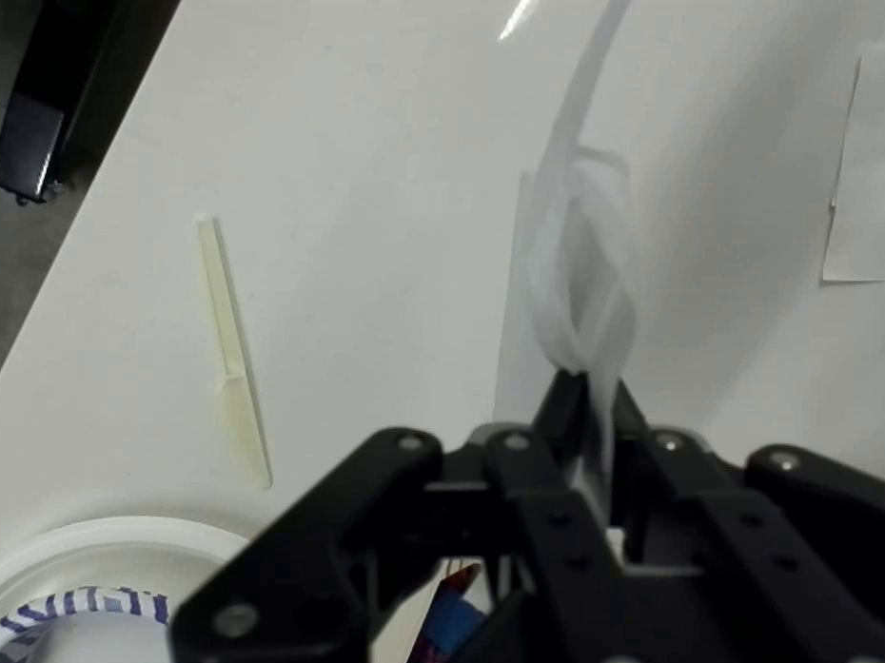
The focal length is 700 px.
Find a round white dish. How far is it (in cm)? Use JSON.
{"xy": [90, 534], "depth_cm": 36.1}
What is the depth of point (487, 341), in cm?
38.1
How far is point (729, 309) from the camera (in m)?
0.40
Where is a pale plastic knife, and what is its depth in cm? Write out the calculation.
Pixel: (233, 351)
Edge pixels: (204, 218), (255, 486)
Apparent size = sqrt((255 - 204)^2 + (486 - 218)^2) = 273 px
Physical size: about 14.6 cm
Distance from the camera = focal length * physical size / apparent size = 700 * 14.6 / 273 = 37.4 cm
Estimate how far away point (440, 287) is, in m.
0.37
